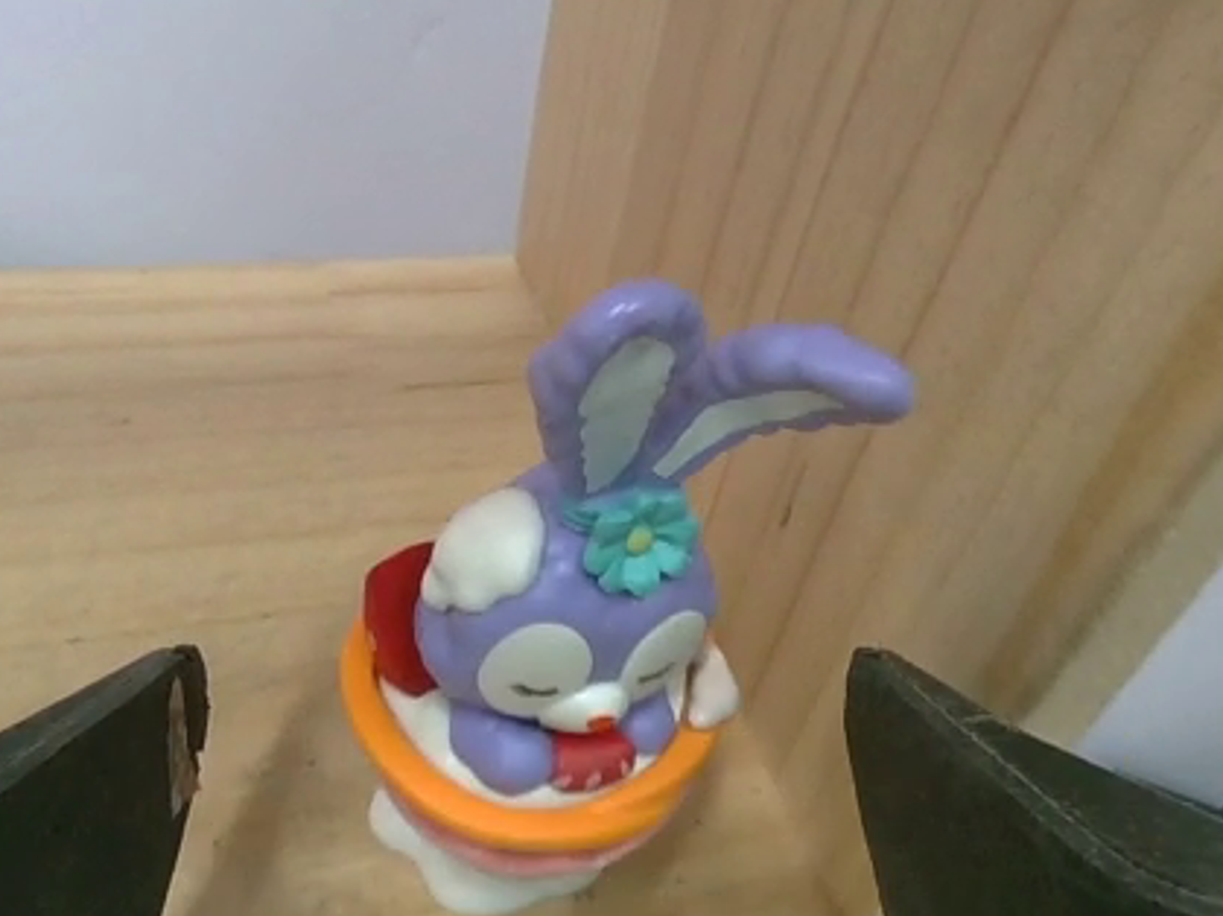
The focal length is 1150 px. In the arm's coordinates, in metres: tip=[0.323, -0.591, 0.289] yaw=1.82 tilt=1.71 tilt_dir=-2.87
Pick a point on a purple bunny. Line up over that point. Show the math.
Purple bunny: pixel (567, 608)
Spot straight below the gripper: (522, 680)
Offset right in the picture ≈ 0.003 m
Offset up in the picture ≈ -0.009 m (measured parallel to the ground, though from here the point appears above the landing spot)
Picture right, in the arm's axes = (cos(yaw), sin(yaw)) = (cos(1.82), sin(1.82)) = (-0.247, 0.969)
Picture up, in the arm's axes = (-sin(yaw), cos(yaw)) = (-0.969, -0.247)
Move = offset right · picture right + offset up · picture up = 0.003 · (-0.247, 0.969) + (-0.009) · (-0.969, -0.247) = (0.008, 0.005) m
Goal = tip + move = (0.323, -0.591) + (0.008, 0.005) = (0.331, -0.586) m
Length of the move = √(0.008² + 0.005²) = 0.009 m
Lined up before moving (within 0.02 m)? 0.009 < 0.02, so yes
